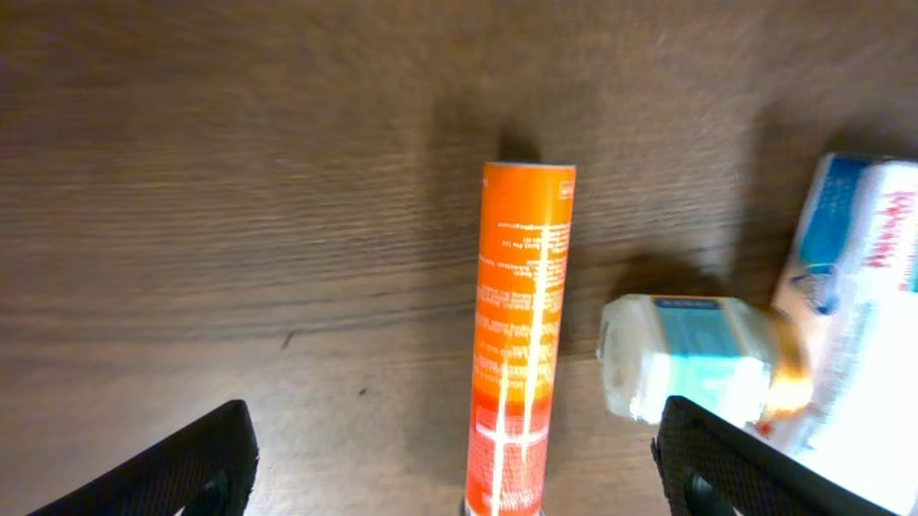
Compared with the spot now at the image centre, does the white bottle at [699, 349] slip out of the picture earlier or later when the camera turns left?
earlier
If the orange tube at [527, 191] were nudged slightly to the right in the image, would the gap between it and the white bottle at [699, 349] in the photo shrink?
yes
